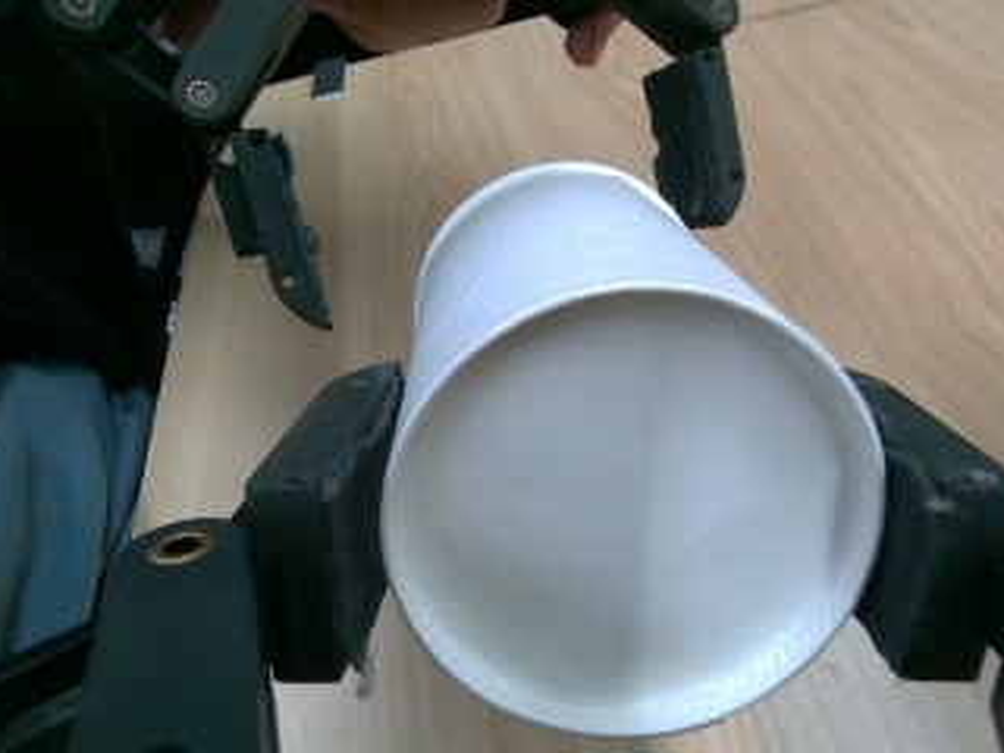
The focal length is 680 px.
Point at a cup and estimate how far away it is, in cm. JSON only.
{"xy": [632, 525], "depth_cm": 7.4}
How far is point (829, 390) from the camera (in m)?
0.070
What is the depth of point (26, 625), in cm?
19.1
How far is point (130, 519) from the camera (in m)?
0.247
